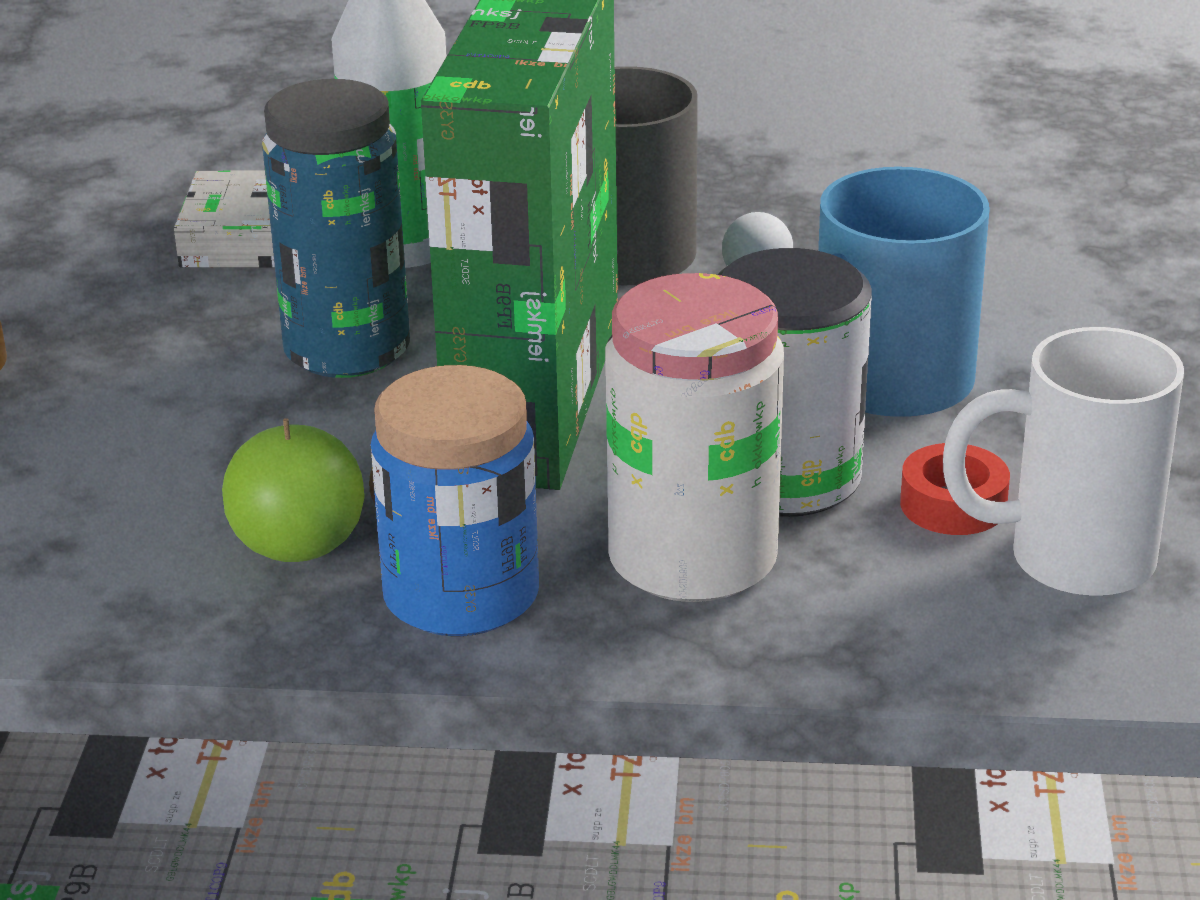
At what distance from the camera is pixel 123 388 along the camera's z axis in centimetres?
122.6

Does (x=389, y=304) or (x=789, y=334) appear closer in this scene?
(x=789, y=334)

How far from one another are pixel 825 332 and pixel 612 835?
3.791 feet

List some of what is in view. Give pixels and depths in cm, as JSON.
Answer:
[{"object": "mug", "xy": [1084, 459], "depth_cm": 102.3}, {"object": "jar", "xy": [694, 436], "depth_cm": 100.5}]

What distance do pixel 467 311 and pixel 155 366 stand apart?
0.762ft

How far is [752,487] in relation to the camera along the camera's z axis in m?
1.03

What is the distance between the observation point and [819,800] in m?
2.17

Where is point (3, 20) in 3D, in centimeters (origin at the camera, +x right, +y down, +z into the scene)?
(-42.1, -30.3, 164.8)

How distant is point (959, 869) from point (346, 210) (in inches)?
44.81

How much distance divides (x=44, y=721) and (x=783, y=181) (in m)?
0.60

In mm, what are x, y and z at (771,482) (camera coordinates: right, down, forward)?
(76, 14, 1042)

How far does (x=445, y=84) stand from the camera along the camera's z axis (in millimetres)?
1049

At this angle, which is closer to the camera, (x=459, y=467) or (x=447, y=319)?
(x=459, y=467)

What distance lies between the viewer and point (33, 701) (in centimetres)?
102.5

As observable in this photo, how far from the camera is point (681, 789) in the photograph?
2189 millimetres

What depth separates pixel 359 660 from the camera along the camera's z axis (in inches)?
40.51

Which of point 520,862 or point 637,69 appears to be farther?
point 520,862

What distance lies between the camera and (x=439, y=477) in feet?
3.25
